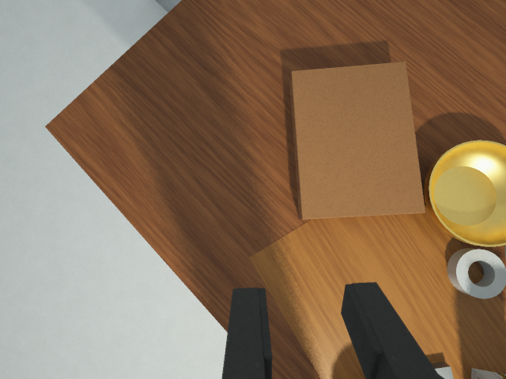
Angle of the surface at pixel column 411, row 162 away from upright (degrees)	90°
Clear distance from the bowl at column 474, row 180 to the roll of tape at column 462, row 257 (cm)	0.8 centimeters
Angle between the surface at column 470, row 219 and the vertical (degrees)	90°
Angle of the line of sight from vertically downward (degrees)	8°
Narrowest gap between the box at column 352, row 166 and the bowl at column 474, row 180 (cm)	0.7 centimeters
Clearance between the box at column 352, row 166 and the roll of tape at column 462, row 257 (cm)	7.4 centimeters
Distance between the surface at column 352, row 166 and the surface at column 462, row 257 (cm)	18.0 centimeters
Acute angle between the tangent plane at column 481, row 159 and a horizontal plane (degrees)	41°
